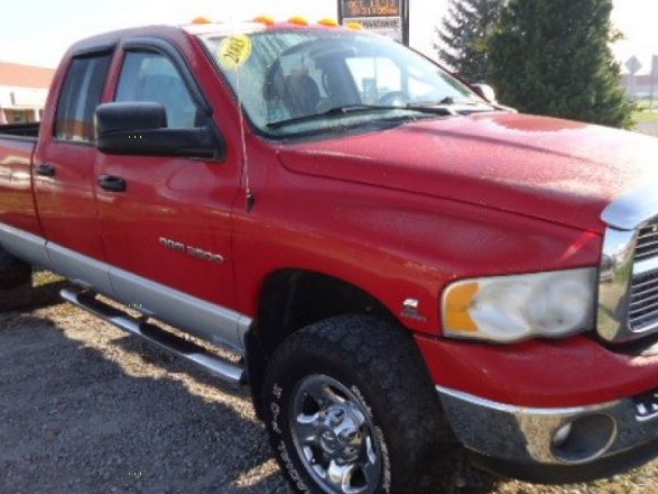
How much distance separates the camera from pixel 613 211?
1950mm

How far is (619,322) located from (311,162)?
125 centimetres

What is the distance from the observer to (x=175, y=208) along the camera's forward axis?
3.02 m

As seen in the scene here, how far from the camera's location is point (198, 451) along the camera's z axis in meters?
3.19

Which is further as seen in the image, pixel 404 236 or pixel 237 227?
pixel 237 227

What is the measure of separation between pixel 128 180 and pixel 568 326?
227cm

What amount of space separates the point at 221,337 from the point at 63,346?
2.30 m

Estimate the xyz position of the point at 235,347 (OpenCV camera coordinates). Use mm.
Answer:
(-415, 449, 2944)

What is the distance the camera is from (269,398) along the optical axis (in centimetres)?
265

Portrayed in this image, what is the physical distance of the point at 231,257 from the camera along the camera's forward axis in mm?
2781

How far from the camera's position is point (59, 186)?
3969 millimetres

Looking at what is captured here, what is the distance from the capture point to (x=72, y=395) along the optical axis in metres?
3.93

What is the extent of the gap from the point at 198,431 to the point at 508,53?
1399 cm

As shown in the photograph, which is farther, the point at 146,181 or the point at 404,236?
the point at 146,181

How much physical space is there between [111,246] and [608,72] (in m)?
14.1

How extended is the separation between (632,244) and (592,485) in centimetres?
133

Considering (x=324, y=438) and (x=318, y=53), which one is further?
(x=318, y=53)

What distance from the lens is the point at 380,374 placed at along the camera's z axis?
7.15ft

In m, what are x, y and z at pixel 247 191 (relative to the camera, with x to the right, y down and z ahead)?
(-0.33, -0.23, 2.70)

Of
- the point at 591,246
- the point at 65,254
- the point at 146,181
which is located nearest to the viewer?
the point at 591,246

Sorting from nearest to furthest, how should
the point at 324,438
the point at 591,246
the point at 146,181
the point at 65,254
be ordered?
the point at 591,246 → the point at 324,438 → the point at 146,181 → the point at 65,254

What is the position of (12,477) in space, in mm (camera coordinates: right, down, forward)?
(-1461, 1066, 3084)

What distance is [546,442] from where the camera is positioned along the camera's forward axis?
1946 mm
